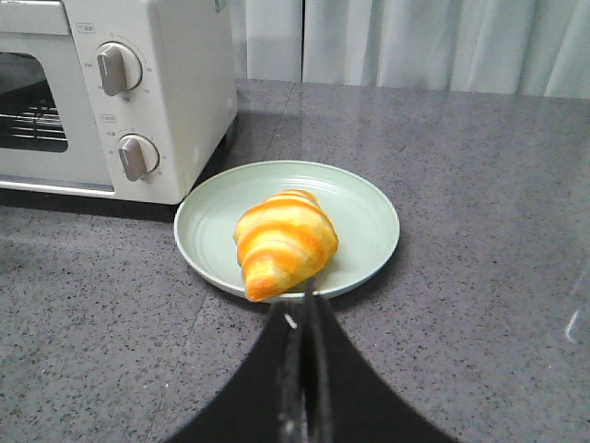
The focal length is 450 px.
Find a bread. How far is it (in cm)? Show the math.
Location: (286, 239)
Edge pixels: (240, 265), (326, 215)
Apparent size = √((326 - 240)² + (265 - 215)²) = 99 px
True size ≈ 7.7 cm
Depth = focal length × true size / apparent size = 450 × 7.7 / 99 = 35.0 cm
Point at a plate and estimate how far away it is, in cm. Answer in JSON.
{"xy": [363, 216], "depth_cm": 43.2}
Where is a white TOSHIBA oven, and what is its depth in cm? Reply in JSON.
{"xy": [117, 88], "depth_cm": 34.1}
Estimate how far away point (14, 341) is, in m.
0.323
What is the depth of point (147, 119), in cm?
36.5
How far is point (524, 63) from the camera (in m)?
0.683
